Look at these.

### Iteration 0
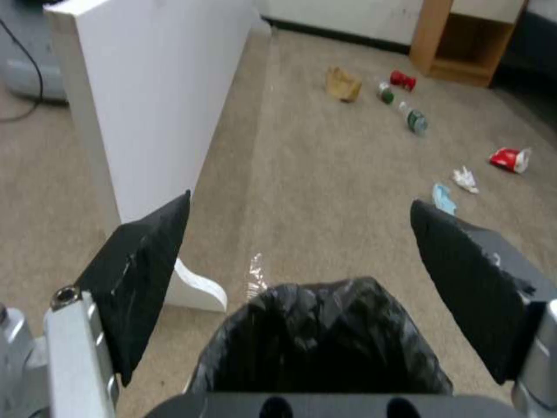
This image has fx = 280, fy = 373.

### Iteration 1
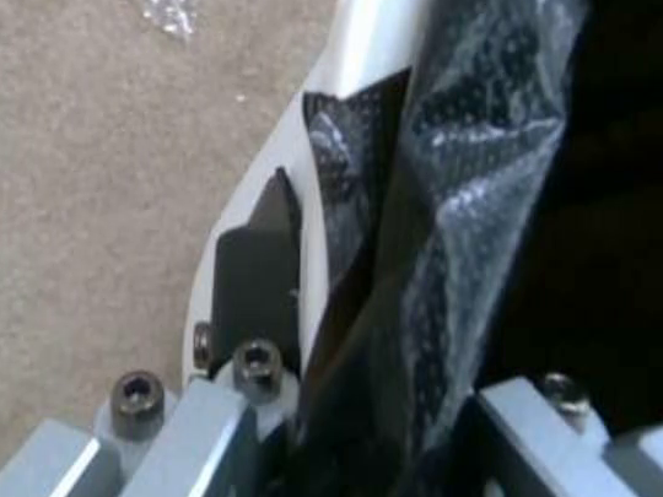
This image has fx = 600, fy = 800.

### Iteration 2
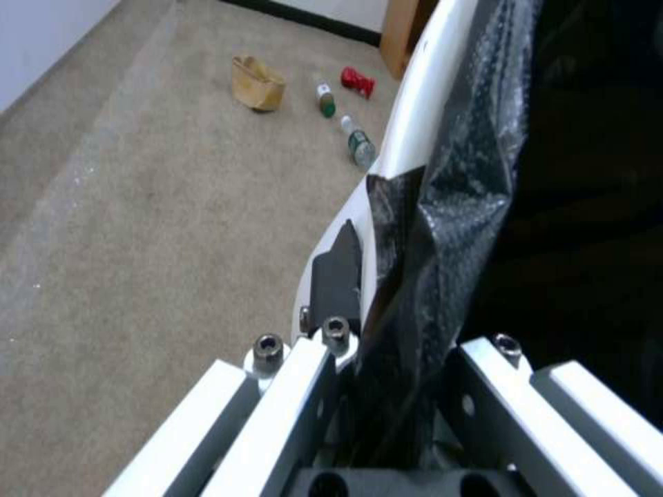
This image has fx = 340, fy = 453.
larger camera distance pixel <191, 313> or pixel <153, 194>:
pixel <153, 194>
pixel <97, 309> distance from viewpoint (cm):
51
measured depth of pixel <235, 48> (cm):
121
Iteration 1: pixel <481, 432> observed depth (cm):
9
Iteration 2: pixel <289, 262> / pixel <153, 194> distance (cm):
30
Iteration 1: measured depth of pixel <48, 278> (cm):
32
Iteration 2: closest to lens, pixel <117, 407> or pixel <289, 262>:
pixel <117, 407>
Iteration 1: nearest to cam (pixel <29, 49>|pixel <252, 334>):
pixel <252, 334>
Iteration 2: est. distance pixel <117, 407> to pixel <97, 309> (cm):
14
